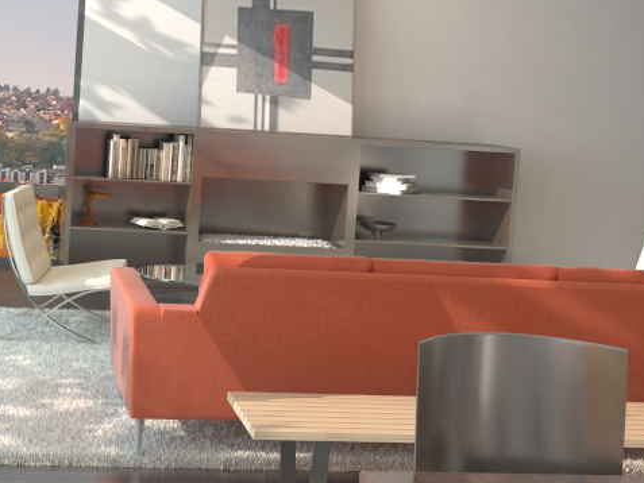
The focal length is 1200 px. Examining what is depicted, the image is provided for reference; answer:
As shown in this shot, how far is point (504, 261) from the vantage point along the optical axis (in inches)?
369

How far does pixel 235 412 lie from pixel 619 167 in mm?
6620

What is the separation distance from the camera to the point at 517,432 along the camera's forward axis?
278 cm

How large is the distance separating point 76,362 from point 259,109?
3.49 metres

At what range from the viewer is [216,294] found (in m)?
4.52

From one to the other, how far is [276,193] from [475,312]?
164 inches

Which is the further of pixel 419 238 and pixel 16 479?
pixel 419 238

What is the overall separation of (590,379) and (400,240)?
6.44m

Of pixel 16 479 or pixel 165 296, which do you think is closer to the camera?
pixel 16 479

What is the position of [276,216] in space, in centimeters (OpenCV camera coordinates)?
(-34, -18, 884)

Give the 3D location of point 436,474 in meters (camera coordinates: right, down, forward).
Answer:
(0.23, 0.48, 2.55)

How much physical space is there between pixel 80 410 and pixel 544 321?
2.00 metres

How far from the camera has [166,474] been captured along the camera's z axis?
15.0ft

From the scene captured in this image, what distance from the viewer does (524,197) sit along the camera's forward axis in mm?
10032

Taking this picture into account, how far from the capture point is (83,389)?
218 inches

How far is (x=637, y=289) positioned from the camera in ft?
16.2

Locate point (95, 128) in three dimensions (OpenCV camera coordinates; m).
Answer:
(-1.71, -0.85, 8.91)

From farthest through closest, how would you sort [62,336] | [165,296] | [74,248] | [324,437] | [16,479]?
[74,248] → [165,296] → [62,336] → [16,479] → [324,437]

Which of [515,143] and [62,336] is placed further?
[515,143]

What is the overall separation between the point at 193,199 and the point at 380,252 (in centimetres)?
173

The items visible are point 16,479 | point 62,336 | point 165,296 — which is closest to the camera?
point 16,479

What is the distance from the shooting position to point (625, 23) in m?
10.1

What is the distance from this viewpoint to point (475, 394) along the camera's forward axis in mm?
2748
